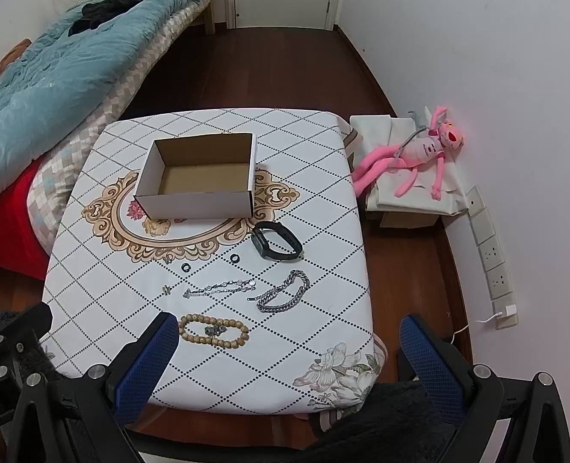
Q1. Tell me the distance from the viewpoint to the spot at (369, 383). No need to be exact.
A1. About 12 inches.

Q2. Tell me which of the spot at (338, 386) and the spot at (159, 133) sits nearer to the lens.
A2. The spot at (338, 386).

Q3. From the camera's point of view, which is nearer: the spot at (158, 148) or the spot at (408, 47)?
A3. The spot at (158, 148).

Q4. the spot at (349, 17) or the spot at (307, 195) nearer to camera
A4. The spot at (307, 195).

